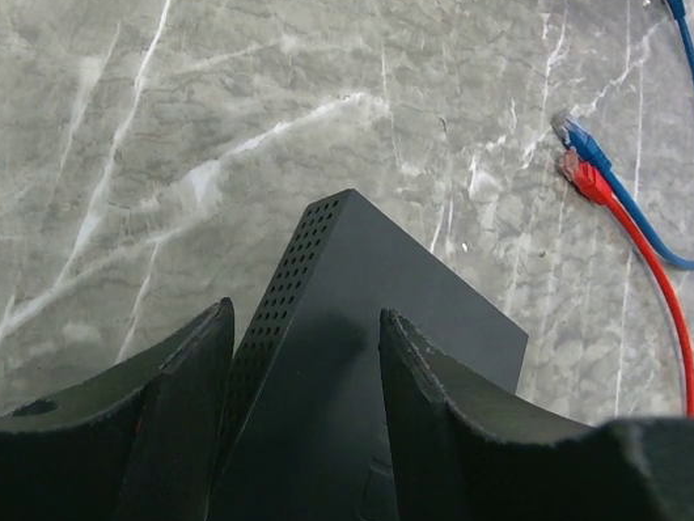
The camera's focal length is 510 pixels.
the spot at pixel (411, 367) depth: 9.9 cm
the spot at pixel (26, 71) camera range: 13.1 cm
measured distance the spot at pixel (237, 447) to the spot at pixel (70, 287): 6.0 cm
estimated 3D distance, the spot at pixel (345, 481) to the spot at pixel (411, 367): 6.3 cm
